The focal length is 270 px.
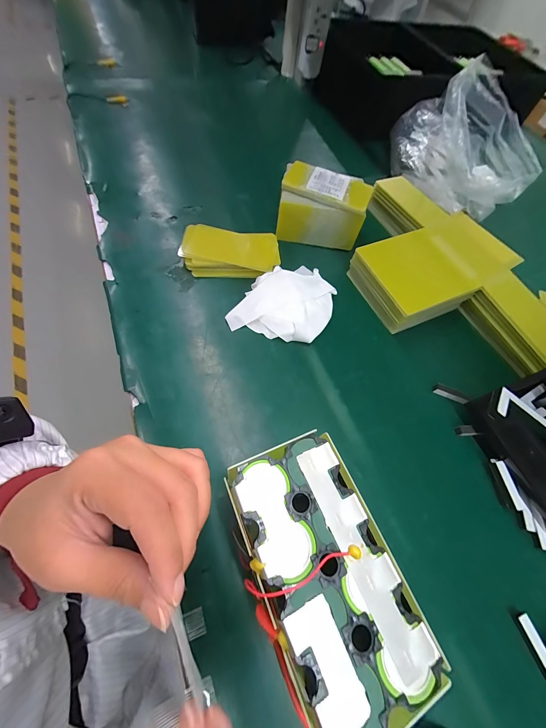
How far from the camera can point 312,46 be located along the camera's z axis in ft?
2.146

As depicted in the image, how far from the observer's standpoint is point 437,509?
12.21 inches

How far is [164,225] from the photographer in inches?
17.80

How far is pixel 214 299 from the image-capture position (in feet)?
1.331

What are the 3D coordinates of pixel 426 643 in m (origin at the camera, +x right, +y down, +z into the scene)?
(0.081, 0.147, 0.144)

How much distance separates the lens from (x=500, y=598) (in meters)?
0.273

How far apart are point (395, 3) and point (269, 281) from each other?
1740 mm

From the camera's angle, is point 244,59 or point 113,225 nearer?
point 113,225

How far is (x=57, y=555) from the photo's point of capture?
0.408 feet

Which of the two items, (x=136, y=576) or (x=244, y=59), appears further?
(x=244, y=59)

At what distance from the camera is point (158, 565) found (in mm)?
119

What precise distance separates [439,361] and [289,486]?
0.336m

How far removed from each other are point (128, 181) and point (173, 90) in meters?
0.327

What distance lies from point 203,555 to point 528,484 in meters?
0.363

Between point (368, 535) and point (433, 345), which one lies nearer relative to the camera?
point (368, 535)

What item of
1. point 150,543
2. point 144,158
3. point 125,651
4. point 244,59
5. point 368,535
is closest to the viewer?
point 150,543

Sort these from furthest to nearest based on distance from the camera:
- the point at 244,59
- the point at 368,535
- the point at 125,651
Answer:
the point at 244,59
the point at 125,651
the point at 368,535

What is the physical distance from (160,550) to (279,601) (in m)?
0.073

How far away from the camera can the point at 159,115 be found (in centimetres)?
59.0

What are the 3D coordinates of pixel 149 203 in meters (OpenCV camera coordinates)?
(-0.215, -0.281, 0.478)

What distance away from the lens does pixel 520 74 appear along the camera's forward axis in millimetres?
695

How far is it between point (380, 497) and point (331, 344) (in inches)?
7.85

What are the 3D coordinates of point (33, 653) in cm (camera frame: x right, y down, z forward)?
(-15.1, 18.3, 17.3)
